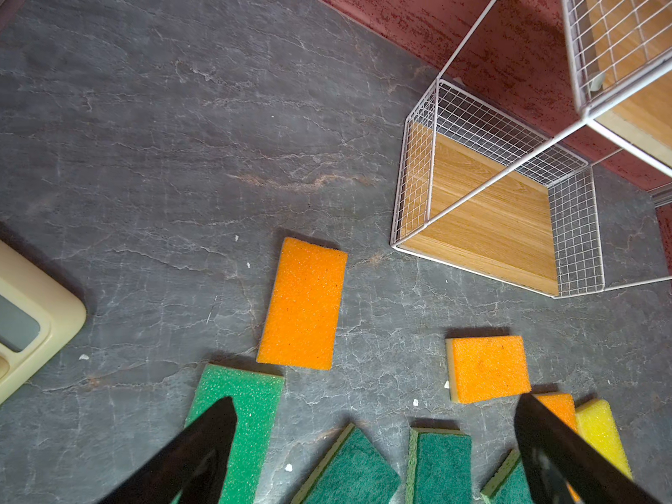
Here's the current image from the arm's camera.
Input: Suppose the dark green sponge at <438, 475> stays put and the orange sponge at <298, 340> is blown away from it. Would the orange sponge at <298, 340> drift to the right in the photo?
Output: no
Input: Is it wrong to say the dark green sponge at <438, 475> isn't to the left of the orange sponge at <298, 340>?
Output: no
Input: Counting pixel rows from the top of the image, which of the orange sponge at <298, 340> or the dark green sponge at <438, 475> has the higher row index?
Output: the dark green sponge
